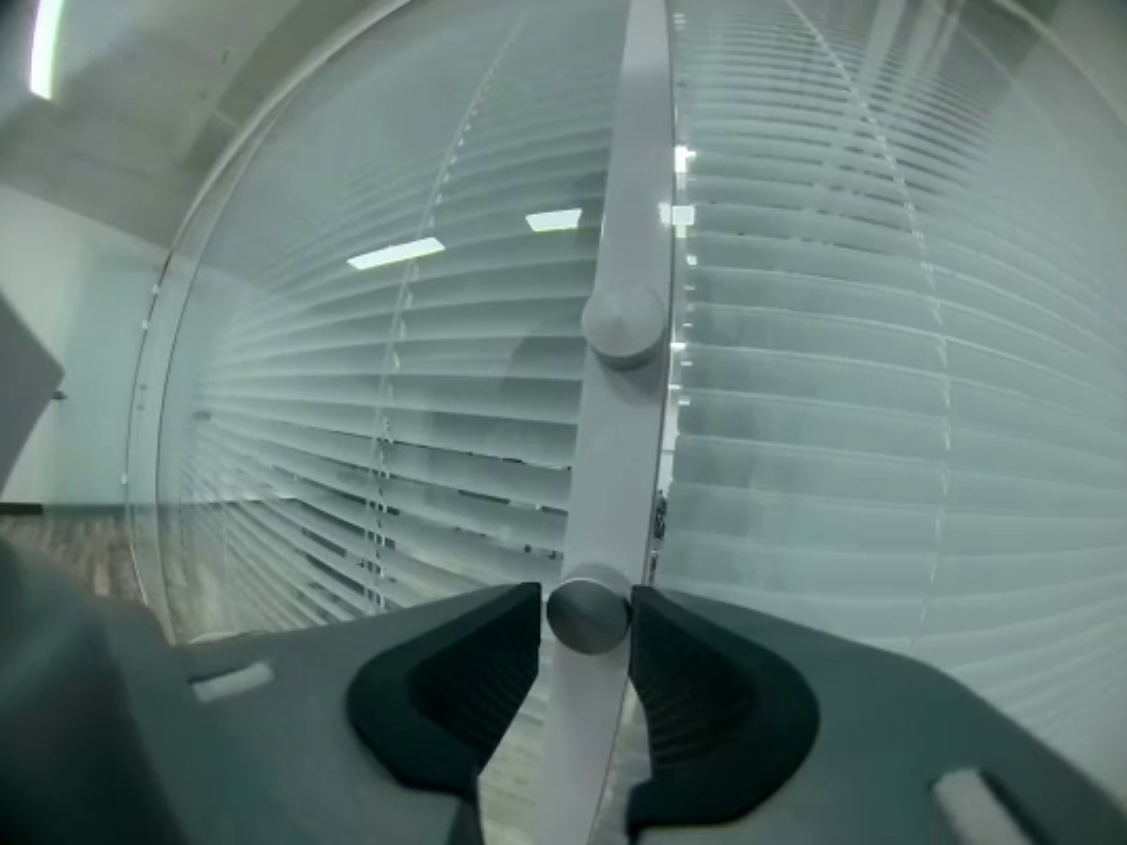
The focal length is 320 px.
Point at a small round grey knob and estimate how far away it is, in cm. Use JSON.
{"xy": [623, 324], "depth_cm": 10.9}
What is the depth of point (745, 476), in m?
0.134
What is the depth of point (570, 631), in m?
0.103
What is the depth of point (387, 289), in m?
0.201
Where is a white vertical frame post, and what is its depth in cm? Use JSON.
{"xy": [615, 478], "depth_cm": 12.1}
